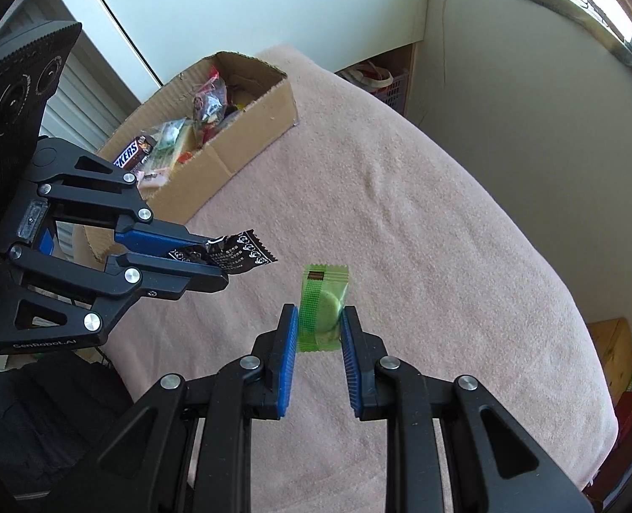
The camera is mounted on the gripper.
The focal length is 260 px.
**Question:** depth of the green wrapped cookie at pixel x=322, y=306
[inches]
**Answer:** Roughly 4.8 inches

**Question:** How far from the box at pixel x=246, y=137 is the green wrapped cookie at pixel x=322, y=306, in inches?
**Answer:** Roughly 7.3 inches

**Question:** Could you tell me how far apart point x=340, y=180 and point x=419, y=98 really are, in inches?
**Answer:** Roughly 25.9 inches

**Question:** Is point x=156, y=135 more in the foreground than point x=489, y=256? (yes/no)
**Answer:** No

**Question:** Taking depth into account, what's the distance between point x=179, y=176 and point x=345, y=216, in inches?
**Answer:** Roughly 5.9 inches

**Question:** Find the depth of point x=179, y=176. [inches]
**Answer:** Roughly 7.7 inches

